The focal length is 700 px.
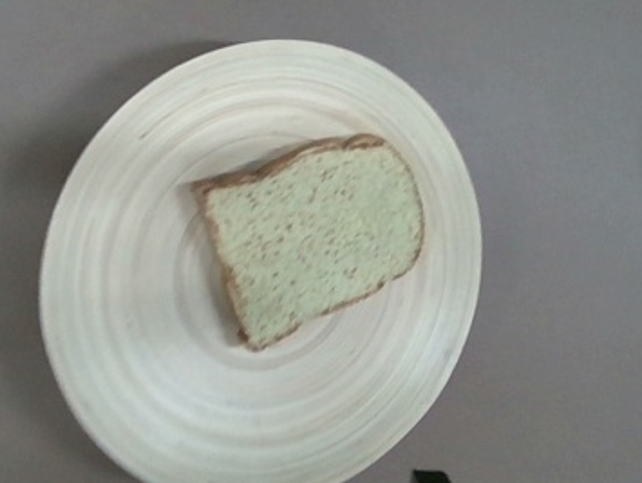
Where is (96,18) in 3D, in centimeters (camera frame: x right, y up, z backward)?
(-13.3, 13.2, -40.3)

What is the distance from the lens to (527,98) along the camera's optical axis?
56.7cm

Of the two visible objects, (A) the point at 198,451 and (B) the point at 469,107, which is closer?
(A) the point at 198,451

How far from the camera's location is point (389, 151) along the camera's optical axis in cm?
46.2

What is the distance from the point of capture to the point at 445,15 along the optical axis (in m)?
0.518

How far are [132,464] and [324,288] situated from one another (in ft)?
0.546

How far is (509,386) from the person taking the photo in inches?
24.14

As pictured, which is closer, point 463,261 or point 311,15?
point 311,15

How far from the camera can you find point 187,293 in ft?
1.473

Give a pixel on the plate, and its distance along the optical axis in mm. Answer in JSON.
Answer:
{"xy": [131, 330], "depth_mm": 425}

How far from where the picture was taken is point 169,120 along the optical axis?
1.320ft

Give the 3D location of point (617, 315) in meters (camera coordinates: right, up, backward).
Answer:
(0.264, -0.067, -0.659)

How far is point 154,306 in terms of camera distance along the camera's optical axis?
0.435 meters

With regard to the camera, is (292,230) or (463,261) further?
(463,261)

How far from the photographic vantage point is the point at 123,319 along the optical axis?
1.378ft

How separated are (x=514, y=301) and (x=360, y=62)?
0.261 meters

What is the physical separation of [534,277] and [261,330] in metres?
0.262

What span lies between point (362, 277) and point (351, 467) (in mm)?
136
